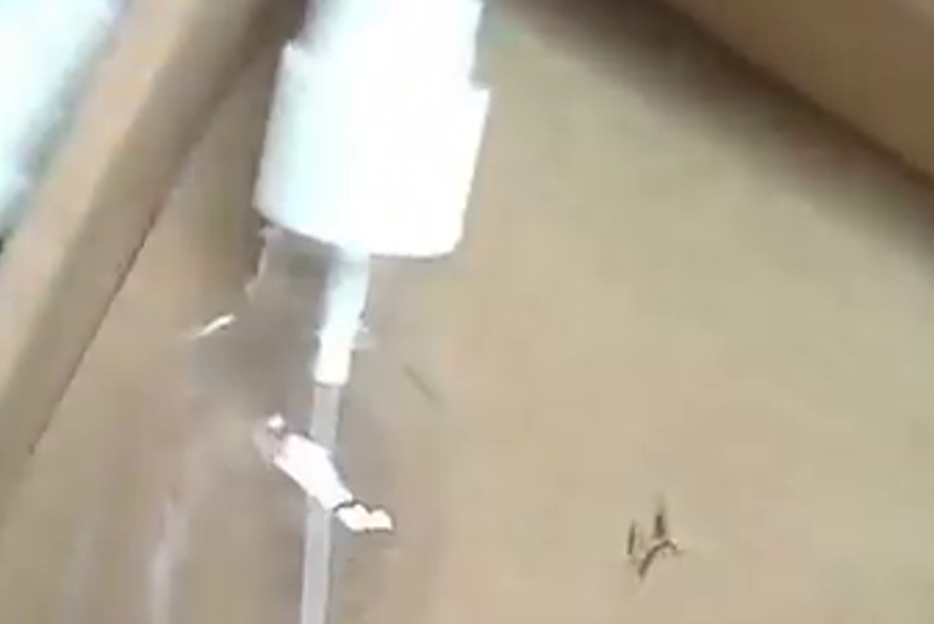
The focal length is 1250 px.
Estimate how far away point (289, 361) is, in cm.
16.3
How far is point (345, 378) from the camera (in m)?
0.163
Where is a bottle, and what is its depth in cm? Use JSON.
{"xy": [284, 495], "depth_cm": 16.7}
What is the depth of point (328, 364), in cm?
16.2
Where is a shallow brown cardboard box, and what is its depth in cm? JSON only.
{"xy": [924, 461], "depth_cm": 16.8}
